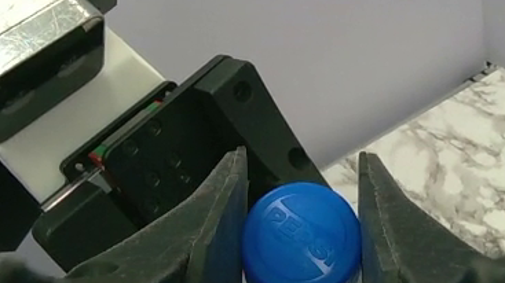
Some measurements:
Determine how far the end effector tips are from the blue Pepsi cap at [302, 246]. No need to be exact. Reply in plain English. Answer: Something like 1 inch.
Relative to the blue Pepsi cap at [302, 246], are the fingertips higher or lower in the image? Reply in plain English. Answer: The fingertips are higher in the image.
